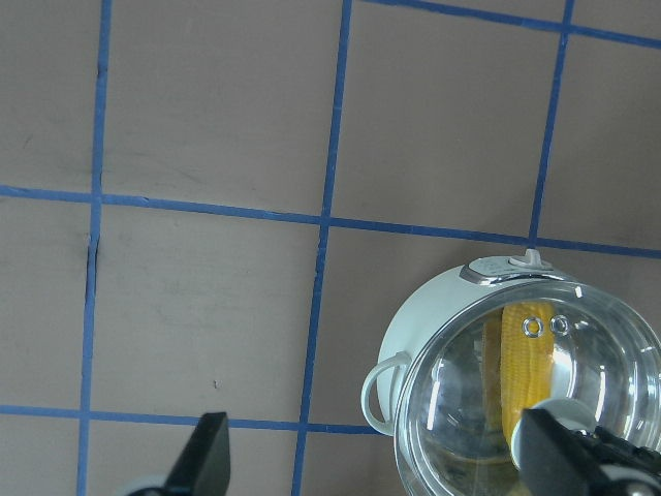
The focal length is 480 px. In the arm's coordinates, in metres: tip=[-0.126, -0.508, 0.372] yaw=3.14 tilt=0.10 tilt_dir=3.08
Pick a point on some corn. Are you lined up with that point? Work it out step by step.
Corn: at (527, 357)
Spot straight below the gripper: (312, 264)
Error right in the picture ~ 0.205 m
Error up in the picture ~ -0.085 m
Picture right, in the arm's axes = (cos(yaw), sin(yaw)) = (cos(3.14), sin(3.14)) = (-1.000, 0.002)
Picture up, in the arm's axes = (-sin(yaw), cos(yaw)) = (-0.002, -1.000)
Move = error right * picture right + error up * picture up = 0.205 * (-1.000, 0.002) + (-0.085) * (-0.002, -1.000) = (-0.205, 0.085) m
Goal = tip + move = (-0.126, -0.508) + (-0.205, 0.085) = (-0.331, -0.423) m
Distance to move = sqrt((-0.205)**2 + 0.085**2) = 0.222 m
Lined up (within 0.02 m)? 0.222 >= 0.02, so no
